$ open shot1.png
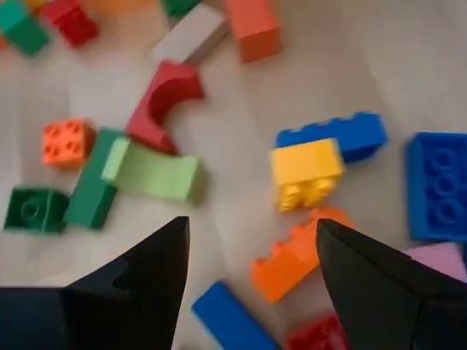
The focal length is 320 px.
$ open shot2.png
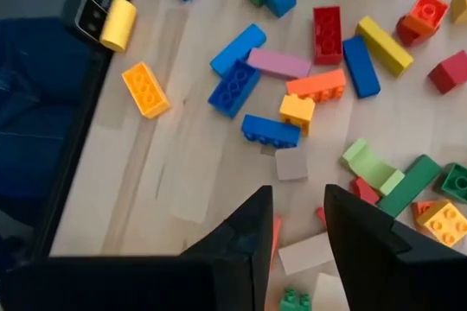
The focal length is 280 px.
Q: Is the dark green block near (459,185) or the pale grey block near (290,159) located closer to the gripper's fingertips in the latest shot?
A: the pale grey block
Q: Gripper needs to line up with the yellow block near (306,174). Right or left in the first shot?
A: right
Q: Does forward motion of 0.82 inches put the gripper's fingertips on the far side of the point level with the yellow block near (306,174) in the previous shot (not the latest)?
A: no
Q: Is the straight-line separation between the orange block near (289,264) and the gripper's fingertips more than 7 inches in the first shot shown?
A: no
